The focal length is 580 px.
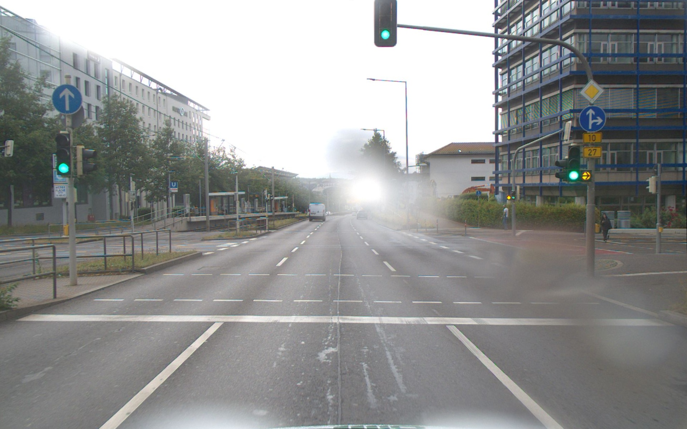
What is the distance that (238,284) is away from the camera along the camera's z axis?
39.9ft

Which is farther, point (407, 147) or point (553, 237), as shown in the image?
point (407, 147)

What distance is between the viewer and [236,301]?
32.2 feet

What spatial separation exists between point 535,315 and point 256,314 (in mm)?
4247

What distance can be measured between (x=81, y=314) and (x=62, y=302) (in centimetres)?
123

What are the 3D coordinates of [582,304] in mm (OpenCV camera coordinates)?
(3967, 1513, 9828)

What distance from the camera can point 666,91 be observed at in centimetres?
4451

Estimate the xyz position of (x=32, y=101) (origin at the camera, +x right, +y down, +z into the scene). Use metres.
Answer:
(-27.86, -9.20, 50.89)

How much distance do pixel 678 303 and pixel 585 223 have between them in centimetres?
3088

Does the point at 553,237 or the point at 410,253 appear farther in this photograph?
the point at 553,237

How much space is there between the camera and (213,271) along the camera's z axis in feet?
48.8

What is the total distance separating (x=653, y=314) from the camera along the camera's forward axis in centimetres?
880

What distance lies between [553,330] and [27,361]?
247 inches

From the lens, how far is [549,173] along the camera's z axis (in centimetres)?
4730

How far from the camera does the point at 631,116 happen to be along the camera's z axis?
42820mm

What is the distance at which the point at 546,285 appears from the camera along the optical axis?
487 inches

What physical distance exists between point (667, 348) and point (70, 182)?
32.9 metres

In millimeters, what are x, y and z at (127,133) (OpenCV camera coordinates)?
(-27924, -9362, 72853)

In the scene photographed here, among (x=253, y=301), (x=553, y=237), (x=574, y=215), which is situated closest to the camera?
(x=253, y=301)

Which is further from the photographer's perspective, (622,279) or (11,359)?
(622,279)

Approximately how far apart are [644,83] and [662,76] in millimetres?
1641

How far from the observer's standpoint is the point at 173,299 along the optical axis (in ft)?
33.1

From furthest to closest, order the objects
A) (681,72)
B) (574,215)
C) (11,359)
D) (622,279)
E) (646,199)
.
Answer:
(646,199) → (681,72) → (574,215) → (622,279) → (11,359)
